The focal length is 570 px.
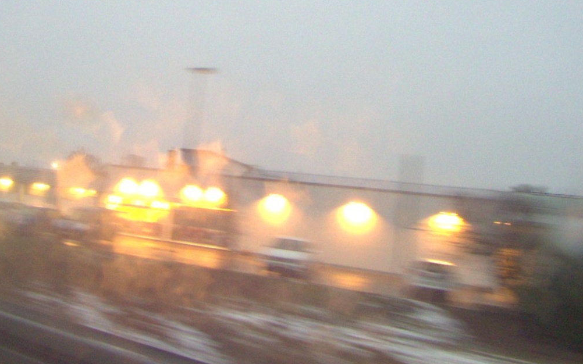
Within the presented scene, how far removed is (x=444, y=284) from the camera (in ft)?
73.1

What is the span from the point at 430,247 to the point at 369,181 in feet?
16.1

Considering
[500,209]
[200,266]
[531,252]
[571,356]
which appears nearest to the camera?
[571,356]

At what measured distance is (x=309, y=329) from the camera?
1575 cm

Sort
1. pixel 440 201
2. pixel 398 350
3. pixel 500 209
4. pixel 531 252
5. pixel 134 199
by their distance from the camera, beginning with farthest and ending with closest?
pixel 134 199 > pixel 440 201 > pixel 500 209 > pixel 531 252 > pixel 398 350

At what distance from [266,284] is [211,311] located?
568 cm

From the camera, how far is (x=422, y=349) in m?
15.3

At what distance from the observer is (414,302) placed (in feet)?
70.7

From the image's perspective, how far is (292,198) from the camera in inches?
1386

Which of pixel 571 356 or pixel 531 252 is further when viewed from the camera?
pixel 531 252

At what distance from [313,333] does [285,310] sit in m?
3.12

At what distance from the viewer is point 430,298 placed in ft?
73.6

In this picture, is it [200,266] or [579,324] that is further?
[200,266]

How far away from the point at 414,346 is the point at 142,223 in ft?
86.6

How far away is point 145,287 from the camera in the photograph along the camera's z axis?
17.4m

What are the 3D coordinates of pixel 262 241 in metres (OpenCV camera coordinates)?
(-1.85, 3.54, 35.45)

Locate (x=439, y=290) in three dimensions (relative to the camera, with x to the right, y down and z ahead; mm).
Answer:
(5461, 3931, 22207)

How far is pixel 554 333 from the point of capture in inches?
763

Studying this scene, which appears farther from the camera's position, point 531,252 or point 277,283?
point 277,283

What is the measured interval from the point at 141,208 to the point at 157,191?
5.57 feet

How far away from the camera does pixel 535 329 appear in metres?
20.2

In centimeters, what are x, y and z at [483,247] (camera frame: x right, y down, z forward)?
(635, 217, 2020)

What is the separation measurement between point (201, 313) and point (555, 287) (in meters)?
10.8
